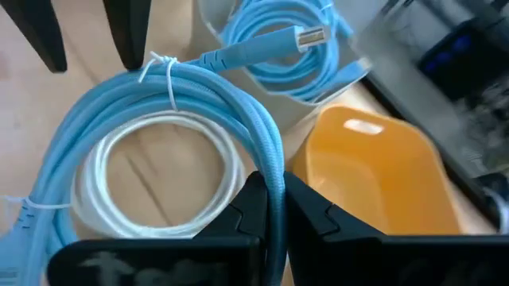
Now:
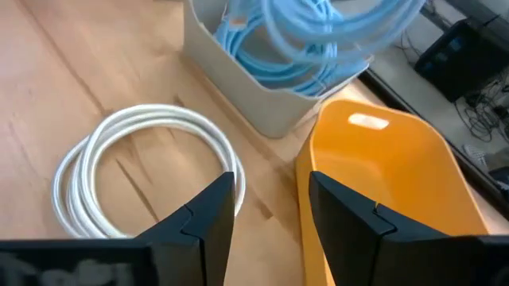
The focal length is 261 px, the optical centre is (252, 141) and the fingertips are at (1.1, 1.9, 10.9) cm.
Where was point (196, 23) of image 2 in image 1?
[202, 23]
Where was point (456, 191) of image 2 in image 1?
[438, 196]
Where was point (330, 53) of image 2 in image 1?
[331, 59]
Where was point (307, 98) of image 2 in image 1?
[305, 103]
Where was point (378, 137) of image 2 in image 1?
[371, 141]
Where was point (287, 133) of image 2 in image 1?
[286, 132]
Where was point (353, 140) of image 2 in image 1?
[348, 143]
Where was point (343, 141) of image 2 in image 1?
[339, 144]
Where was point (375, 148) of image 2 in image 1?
[369, 151]
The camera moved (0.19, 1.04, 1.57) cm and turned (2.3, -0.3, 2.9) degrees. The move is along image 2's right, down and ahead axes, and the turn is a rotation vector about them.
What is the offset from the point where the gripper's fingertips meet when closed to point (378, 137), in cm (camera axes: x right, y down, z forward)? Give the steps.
Match in image 1: (371, 141)
Lens distortion: small
Without the rotation = (371, 141) rotated by (-2.3, 0.3, -2.9) degrees = (373, 145)
Parallax in y = 145 - 137 = 8 px, too small to triangulate
Depth ≈ 28.6 cm
Right of the camera = (x - centre x) × depth / focal length = (378 - 252) × 28.6 / 261 = 13.8 cm
Down from the camera = (y - centre y) × depth / focal length = (137 - 141) × 28.6 / 261 = -0.4 cm
From the fingertips = (right, down, depth) - fingertips = (13.8, -0.4, 28.6) - (1.1, 1.9, 10.9) = (12.7, -2.3, 17.7) cm
Between the fingers? no
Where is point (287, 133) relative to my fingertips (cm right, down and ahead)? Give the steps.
Match in image 1: (286, 132)
Lens distortion: small
Without the rotation = (286, 132) rotated by (-2.3, 0.3, -2.9) degrees = (287, 141)
Parallax in y = 141 - 133 = 8 px, too small to triangulate
Depth ≈ 28.9 cm
Right of the camera = (x - centre x) × depth / focal length = (287 - 252) × 28.9 / 261 = 3.9 cm
Down from the camera = (y - centre y) × depth / focal length = (133 - 141) × 28.9 / 261 = -0.9 cm
From the fingertips = (right, down, depth) - fingertips = (3.9, -0.9, 28.9) - (1.1, 1.9, 10.9) = (2.8, -2.8, 18.0) cm
Between the fingers? no
